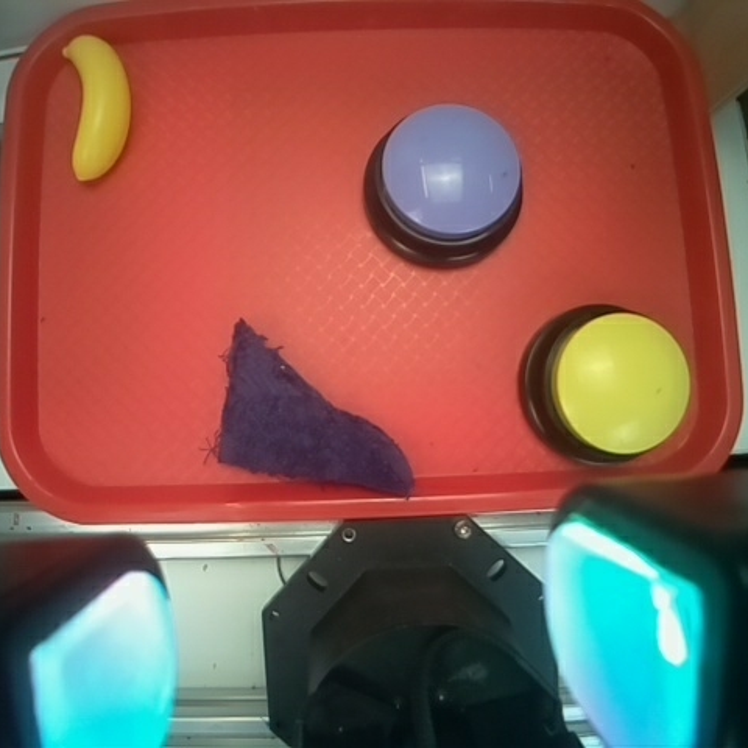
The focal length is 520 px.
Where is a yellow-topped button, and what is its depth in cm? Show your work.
Position in the image: (620, 385)
Edge pixels: (558, 356), (684, 410)
Apparent span = √((684 - 558)² + (410 - 356)²) = 137 px
Actual span ≈ 6.8 cm
Depth = focal length · actual span / apparent span = 520 · 6.8 / 137 = 25.8 cm
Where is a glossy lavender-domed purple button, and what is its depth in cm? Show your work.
Position in the image: (451, 175)
Edge pixels: (382, 172), (519, 172)
Apparent span = 519 - 382 = 137 px
Actual span ≈ 7.2 cm
Depth = focal length · actual span / apparent span = 520 · 7.2 / 137 = 27.3 cm
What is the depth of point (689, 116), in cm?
28.2
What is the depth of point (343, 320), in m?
0.282
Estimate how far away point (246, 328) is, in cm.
27.6
